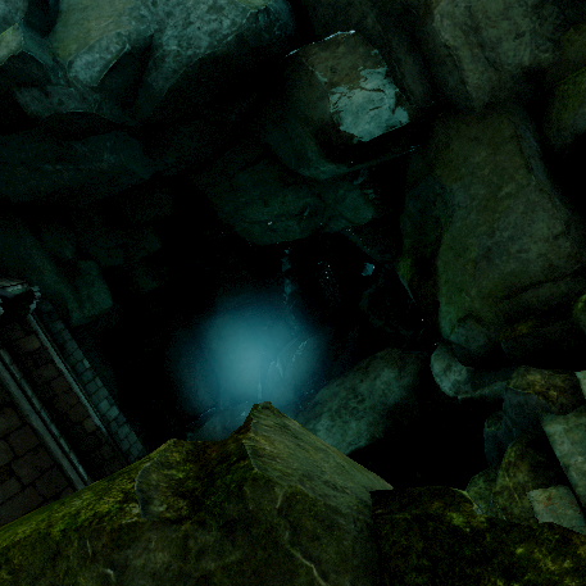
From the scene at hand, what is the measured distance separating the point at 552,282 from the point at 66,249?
1284 centimetres

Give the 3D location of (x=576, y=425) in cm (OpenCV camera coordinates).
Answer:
(475, 216, 699)

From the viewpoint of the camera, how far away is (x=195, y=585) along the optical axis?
2.46m

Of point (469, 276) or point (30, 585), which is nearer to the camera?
point (30, 585)

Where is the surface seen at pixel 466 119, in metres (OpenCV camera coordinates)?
(4.03, -4.03, 8.95)

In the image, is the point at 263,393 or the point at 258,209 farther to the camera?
the point at 263,393

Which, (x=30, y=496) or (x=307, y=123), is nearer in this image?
(x=30, y=496)

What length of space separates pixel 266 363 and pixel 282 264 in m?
6.22

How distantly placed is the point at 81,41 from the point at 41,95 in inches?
58.5

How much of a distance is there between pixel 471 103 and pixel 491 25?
162cm

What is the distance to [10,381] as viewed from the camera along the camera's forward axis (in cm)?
576

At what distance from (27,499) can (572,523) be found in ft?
24.0

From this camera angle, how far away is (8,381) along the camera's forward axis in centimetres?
568

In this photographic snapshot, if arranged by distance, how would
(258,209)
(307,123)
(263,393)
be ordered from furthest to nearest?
1. (263,393)
2. (258,209)
3. (307,123)

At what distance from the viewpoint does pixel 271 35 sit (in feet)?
29.2

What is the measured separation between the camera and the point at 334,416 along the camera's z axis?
14.8 metres

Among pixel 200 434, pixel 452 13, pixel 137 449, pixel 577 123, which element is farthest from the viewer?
pixel 200 434

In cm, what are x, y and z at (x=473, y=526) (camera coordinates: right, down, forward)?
(122, 153, 290)

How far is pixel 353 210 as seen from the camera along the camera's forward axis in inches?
512

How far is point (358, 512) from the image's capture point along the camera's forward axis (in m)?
3.02

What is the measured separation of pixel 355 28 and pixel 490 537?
9.77 metres

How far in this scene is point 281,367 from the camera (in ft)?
79.2

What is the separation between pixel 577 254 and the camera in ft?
26.6
